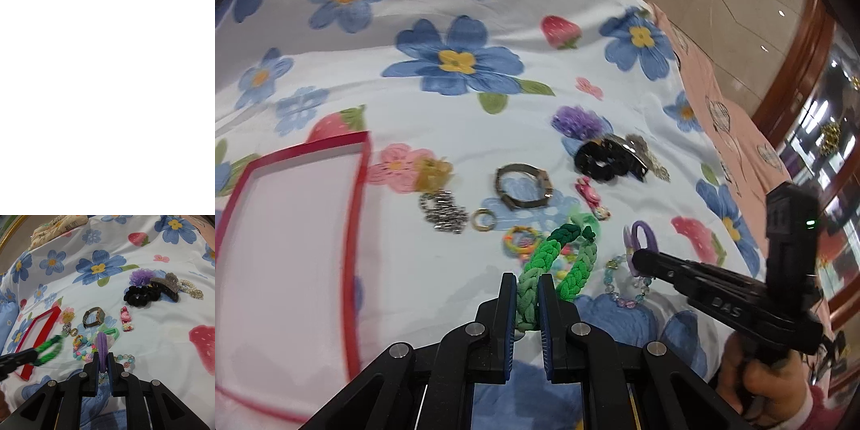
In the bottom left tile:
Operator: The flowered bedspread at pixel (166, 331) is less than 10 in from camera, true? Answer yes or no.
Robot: yes
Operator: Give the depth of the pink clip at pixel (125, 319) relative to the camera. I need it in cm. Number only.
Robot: 20.2
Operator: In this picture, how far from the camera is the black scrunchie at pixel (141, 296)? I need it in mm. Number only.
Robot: 205
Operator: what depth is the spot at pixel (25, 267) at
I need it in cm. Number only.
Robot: 44.3
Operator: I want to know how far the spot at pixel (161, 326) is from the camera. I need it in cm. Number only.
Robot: 16.5
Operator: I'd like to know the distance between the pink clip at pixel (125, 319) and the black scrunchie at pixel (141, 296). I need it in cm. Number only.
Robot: 6.1
